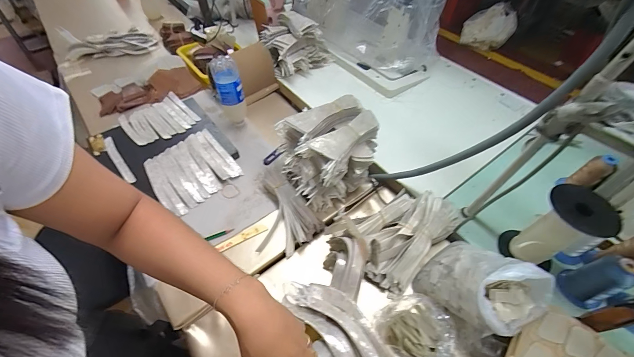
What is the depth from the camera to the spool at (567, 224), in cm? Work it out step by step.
Opposite edges: (498, 250), (614, 208)
Actual span parallel to the image plane ~ 22.0 cm
Span in pixels = sqrt((614 - 498)**2 + (250 - 208)**2) = 123 px
Focal length ~ 290 px
Depth = focal length * actual span / span in pixels = 290 * 22.0 / 123 = 51.9 cm
